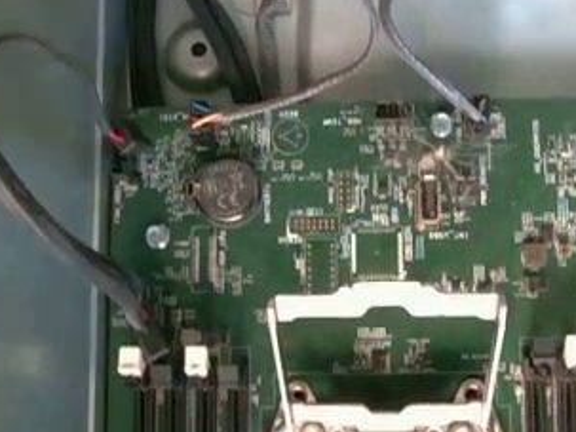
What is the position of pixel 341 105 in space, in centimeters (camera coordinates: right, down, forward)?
(1.8, -3.7, 25.3)

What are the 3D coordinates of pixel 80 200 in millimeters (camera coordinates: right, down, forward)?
(-64, -5, 239)

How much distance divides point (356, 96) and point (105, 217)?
9.5 centimetres

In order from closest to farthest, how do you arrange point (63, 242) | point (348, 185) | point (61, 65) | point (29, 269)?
point (63, 242) → point (29, 269) → point (61, 65) → point (348, 185)

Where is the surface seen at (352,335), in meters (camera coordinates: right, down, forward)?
(0.021, 0.039, 0.242)

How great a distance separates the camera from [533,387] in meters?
0.228

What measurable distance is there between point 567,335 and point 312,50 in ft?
0.433

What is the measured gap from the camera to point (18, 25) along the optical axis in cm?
19.9

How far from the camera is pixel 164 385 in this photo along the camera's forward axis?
0.228 meters

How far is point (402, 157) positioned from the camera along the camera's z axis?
24.8 centimetres

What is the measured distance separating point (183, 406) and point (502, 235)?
0.381 feet

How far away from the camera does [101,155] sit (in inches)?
9.94

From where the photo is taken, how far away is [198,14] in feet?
0.894

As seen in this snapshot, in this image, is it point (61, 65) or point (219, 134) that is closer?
point (61, 65)

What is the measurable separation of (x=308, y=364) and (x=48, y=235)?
0.331ft

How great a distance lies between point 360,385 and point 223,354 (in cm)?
4.5

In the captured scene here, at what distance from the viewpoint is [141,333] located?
0.744 feet

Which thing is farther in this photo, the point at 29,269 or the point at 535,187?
the point at 535,187

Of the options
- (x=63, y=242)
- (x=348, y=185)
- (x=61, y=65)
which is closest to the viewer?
(x=63, y=242)

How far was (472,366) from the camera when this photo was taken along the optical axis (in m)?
0.236

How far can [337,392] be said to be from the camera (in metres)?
0.240

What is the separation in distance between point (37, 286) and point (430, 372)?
0.121 m

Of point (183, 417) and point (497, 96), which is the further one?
point (497, 96)
